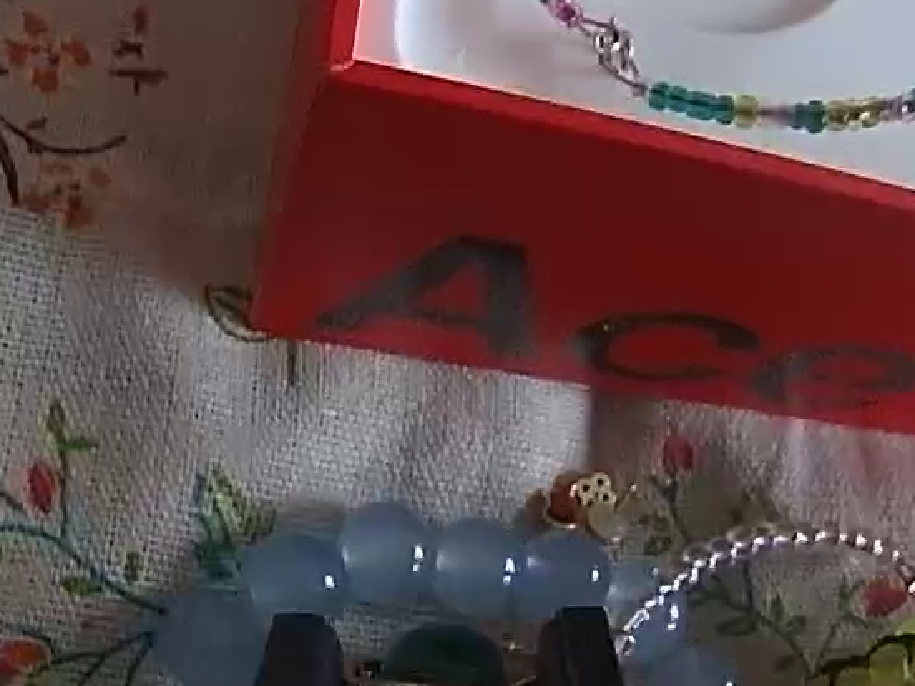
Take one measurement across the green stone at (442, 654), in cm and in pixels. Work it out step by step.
Physical size ≈ 1.3 cm
Opposite edges: (391, 646), (504, 664)
Size in pixels = √((504 - 391)² + (664 - 646)²) = 114 px
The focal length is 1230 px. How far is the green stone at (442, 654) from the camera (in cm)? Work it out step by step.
Depth = focal length × physical size / size in pixels = 1230 × 1.3 / 114 = 14.0 cm
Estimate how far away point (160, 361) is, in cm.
13.6
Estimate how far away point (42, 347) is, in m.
0.133
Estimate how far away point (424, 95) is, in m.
0.094
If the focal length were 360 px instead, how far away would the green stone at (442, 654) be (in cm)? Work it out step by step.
Depth = focal length × physical size / size in pixels = 360 × 1.3 / 114 = 4.1 cm
